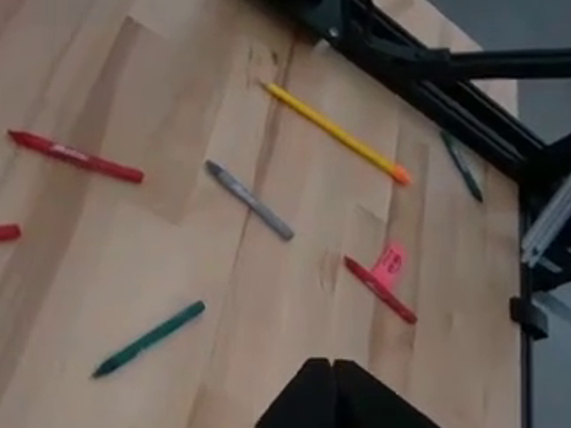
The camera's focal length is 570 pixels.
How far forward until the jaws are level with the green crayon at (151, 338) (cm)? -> 23.9 cm.
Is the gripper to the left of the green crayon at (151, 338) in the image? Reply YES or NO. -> NO
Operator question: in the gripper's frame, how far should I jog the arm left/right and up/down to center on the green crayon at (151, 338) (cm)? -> 9.8 cm left, 9.8 cm down.
